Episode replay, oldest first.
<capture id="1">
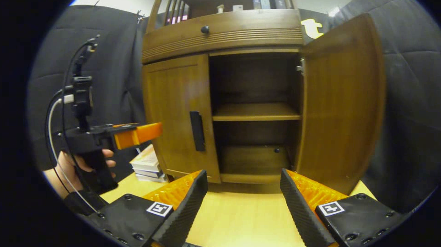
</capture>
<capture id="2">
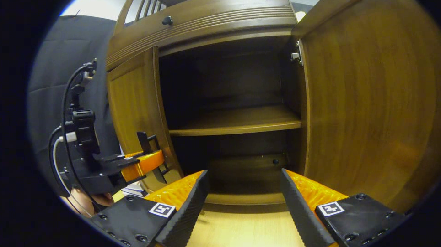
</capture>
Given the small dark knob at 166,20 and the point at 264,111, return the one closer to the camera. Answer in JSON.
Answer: {"estimate": "small dark knob at 166,20"}
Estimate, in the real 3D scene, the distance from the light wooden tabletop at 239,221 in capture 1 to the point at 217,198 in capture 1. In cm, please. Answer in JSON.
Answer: {"estimate_cm": 16.5}
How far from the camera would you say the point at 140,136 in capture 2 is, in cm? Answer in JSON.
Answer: {"estimate_cm": 28.7}
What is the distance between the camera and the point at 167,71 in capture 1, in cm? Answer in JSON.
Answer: {"estimate_cm": 42.4}
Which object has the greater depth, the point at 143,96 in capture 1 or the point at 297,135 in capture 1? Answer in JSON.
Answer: {"estimate": "point at 143,96 in capture 1"}
